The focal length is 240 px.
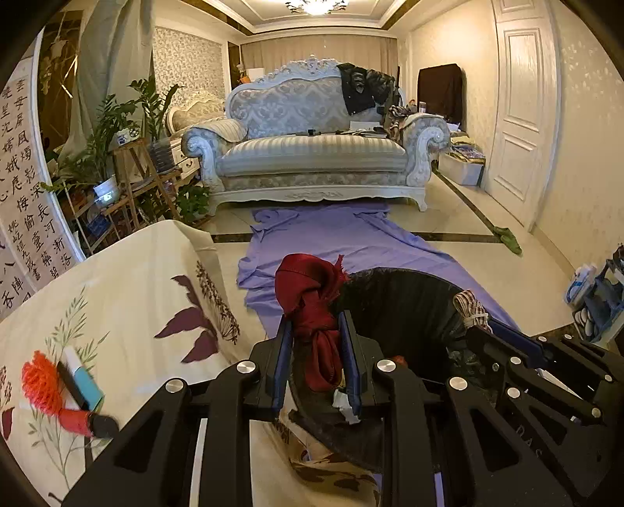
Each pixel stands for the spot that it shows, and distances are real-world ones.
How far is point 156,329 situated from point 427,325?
1.141 ft

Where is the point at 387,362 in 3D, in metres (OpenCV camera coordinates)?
(0.026, 0.035, 0.077)

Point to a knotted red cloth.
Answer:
(307, 293)

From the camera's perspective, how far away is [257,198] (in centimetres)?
163.5

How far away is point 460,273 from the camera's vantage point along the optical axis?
1.083m

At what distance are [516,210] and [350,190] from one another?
1.596 m

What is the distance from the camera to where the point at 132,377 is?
0.142 metres

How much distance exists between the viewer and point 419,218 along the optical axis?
1.559 metres

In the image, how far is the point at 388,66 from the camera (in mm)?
3901

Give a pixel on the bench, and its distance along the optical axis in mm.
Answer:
[128,312], 197 mm

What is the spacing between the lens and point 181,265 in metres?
0.256

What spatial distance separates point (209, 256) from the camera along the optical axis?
0.471m

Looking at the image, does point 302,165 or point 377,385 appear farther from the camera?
point 302,165

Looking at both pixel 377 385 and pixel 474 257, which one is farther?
pixel 474 257

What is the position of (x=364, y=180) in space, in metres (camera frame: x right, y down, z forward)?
(0.336, -0.554, 1.535)

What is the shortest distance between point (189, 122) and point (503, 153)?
3653 mm

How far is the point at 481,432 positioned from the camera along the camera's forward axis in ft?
0.146

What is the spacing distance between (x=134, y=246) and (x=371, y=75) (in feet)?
7.271

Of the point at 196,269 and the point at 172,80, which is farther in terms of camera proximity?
the point at 172,80
